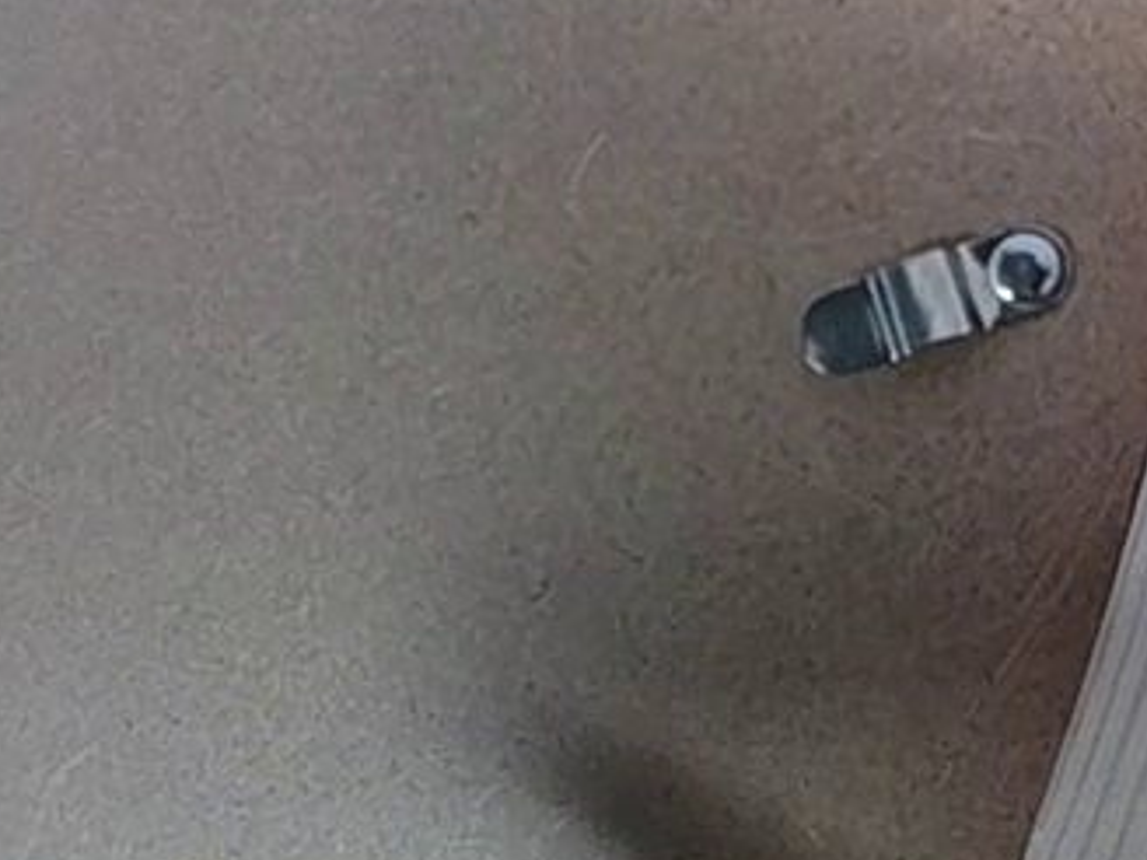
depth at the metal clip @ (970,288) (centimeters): 10.2
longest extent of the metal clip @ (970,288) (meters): 0.025
